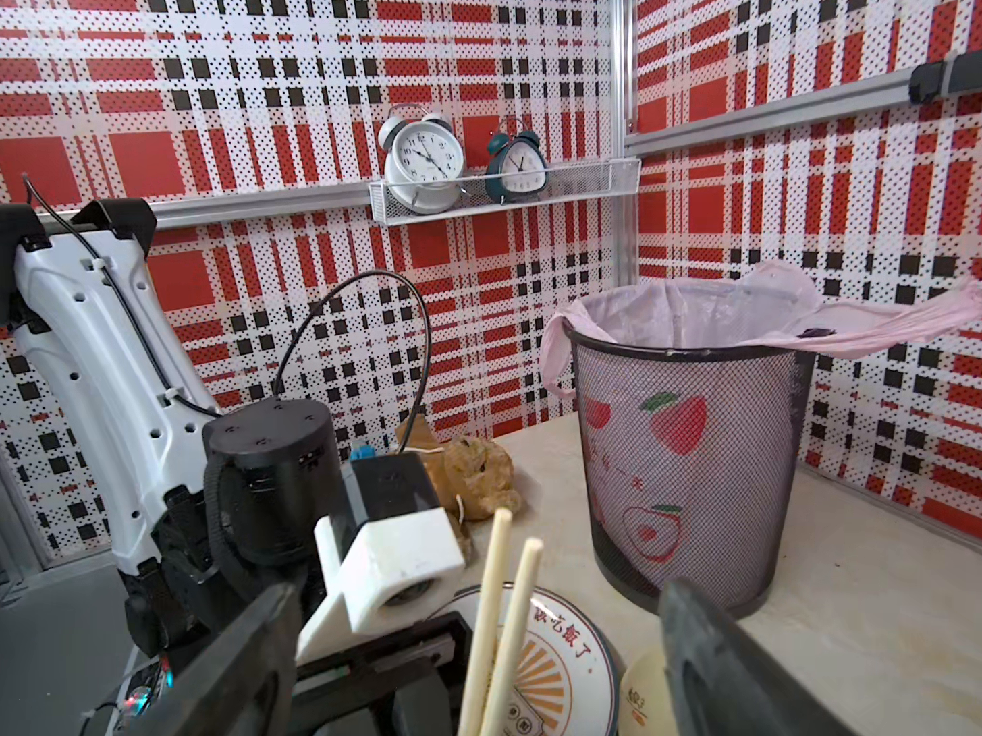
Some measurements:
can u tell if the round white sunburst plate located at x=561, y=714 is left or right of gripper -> Right
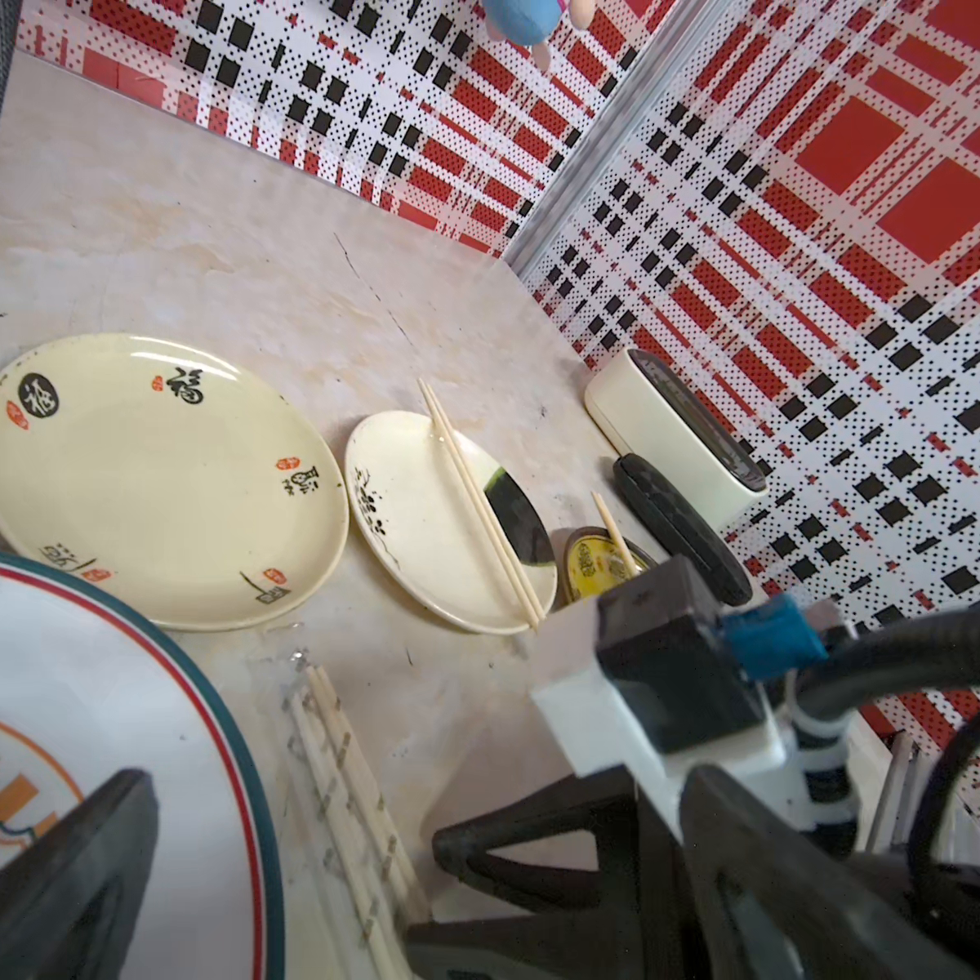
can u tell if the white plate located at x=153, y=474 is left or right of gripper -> Left
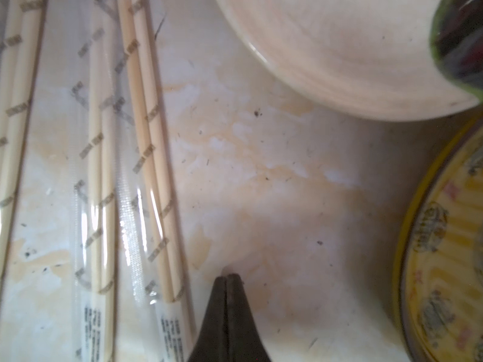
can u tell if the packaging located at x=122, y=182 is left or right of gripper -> Left
